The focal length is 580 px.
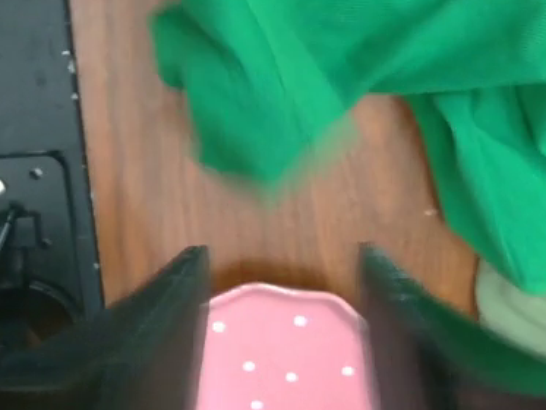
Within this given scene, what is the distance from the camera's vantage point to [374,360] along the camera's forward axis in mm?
127

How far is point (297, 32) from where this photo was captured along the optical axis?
29.8cm

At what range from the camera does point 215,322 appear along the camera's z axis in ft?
1.164

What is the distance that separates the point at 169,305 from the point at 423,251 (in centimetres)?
29.5

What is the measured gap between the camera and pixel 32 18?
292 mm

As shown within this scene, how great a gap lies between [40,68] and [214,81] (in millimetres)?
105

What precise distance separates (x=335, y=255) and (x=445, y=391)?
0.295 meters

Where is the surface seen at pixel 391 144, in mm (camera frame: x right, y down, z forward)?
(72, -37, 349)

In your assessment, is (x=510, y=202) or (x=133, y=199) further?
(x=133, y=199)

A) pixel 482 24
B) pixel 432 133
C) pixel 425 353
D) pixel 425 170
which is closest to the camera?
pixel 425 353

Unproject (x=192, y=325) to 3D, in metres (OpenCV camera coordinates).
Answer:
(-0.018, 0.027, 0.130)

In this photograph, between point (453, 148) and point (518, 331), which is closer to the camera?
point (453, 148)

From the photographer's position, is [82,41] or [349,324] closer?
[82,41]

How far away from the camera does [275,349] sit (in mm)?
368

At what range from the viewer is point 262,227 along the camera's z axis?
352 millimetres

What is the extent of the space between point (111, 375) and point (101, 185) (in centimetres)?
26.7

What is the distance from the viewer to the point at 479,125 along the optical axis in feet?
0.950

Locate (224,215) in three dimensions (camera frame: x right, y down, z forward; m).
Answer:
(-0.029, 0.006, 0.345)

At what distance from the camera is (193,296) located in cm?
13.2

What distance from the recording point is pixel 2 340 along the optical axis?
226 mm

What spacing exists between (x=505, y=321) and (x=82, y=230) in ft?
0.888

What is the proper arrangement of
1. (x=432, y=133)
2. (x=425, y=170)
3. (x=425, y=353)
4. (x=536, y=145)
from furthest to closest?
(x=425, y=170)
(x=432, y=133)
(x=536, y=145)
(x=425, y=353)
